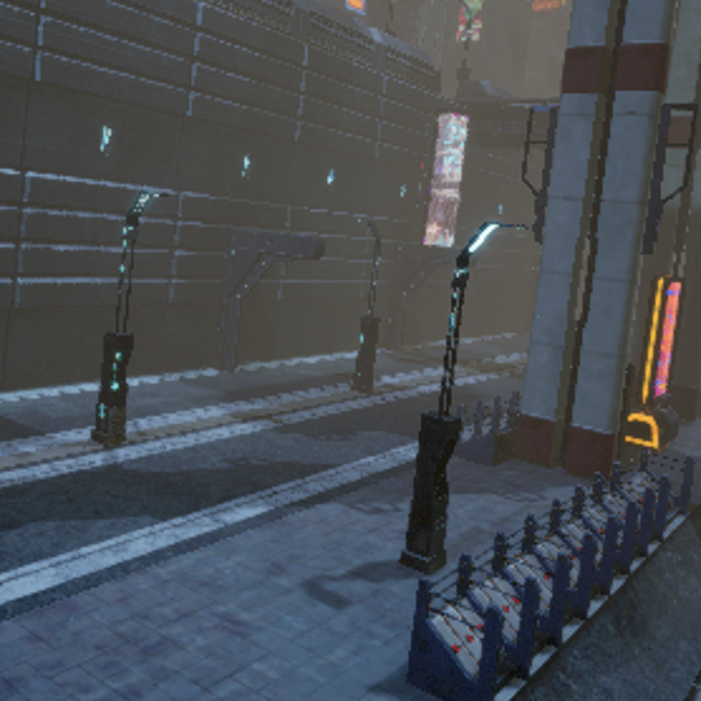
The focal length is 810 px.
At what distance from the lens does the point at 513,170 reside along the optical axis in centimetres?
4781

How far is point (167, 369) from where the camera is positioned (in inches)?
1026

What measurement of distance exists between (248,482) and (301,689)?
707 centimetres

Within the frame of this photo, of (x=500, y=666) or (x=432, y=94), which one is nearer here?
(x=500, y=666)

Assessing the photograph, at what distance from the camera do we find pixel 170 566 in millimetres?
12321

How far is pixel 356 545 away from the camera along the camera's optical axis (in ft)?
47.4

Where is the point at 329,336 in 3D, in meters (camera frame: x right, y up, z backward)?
(-1.17, 0.71, -34.35)

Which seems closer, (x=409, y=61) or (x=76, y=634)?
(x=76, y=634)

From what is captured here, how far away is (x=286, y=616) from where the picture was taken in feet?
37.8

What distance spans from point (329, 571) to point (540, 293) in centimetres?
1053

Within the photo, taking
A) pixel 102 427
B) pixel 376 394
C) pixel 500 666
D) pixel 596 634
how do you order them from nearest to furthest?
1. pixel 500 666
2. pixel 596 634
3. pixel 102 427
4. pixel 376 394

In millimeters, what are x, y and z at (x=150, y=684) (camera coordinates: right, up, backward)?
(-2340, -3733, -9315)

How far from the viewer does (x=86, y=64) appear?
20.5 m

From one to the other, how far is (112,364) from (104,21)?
10191 millimetres

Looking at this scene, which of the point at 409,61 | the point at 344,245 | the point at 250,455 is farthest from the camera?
the point at 409,61

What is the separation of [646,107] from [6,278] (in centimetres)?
1599

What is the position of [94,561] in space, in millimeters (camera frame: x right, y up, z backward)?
(-3899, -3127, -11987)

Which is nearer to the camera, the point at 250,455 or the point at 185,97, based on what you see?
the point at 250,455

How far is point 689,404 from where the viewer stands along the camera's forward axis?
98.7 ft

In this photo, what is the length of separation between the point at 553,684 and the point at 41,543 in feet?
24.3

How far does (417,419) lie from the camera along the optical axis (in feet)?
81.0

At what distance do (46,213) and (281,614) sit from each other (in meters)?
13.4

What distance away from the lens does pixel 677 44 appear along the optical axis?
29220 millimetres
